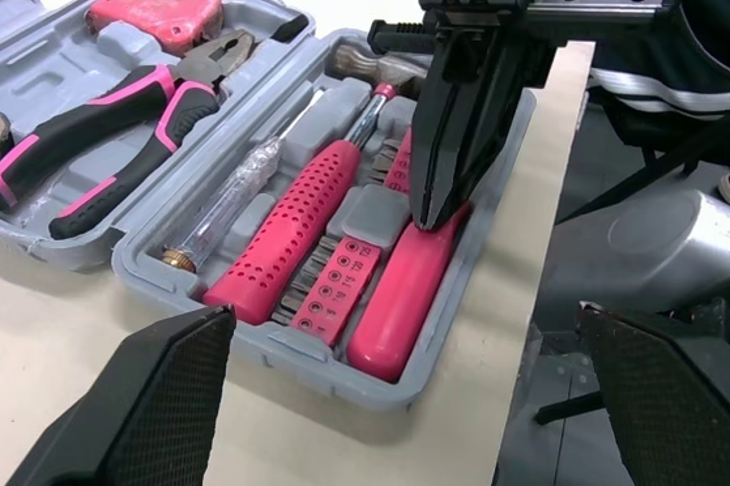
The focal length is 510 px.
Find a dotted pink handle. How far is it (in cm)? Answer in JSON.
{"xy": [252, 286], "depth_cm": 17.9}
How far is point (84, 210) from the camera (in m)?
0.192
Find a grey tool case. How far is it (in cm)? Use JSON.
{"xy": [39, 68], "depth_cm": 24.9}
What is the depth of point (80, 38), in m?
0.265
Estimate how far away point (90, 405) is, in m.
0.063
